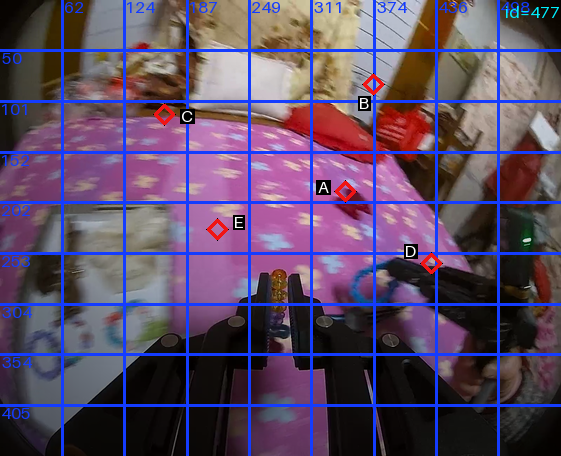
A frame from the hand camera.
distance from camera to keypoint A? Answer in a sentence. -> That's 0.506 m.
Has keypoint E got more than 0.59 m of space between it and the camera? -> no
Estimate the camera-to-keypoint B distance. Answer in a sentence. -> The camera is 1.012 m from keypoint B.
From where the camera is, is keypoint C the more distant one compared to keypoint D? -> yes
